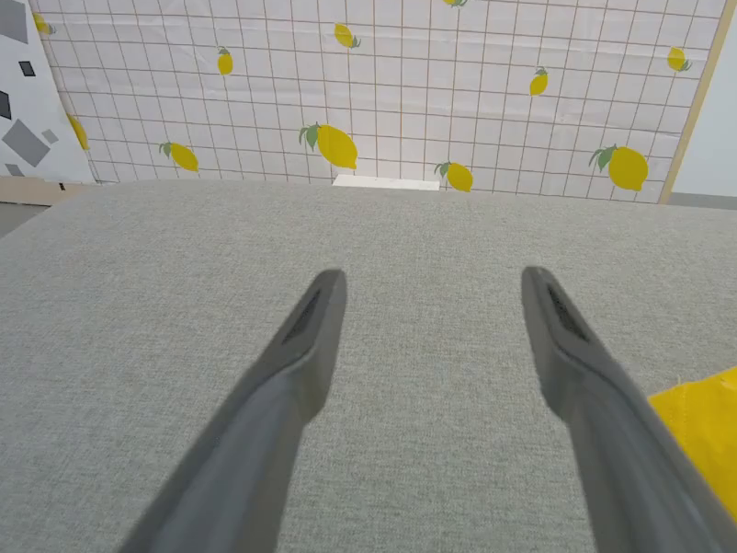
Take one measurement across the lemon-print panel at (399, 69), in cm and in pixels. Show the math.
Real span ≈ 125.4 cm
Edges: (51, 69), (712, 69)
Span in the image = 712 - 51 = 661 px
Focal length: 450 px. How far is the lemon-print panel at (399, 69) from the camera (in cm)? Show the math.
Distance from the camera = focal length × real span / span in the image = 450 × 125.4 / 661 = 85.4 cm
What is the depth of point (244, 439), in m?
0.065
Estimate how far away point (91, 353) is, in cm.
23.3
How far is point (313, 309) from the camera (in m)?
0.093
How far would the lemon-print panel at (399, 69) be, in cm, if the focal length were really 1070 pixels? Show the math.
Distance from the camera = focal length × real span / span in the image = 1070 × 125.4 / 661 = 203.0 cm
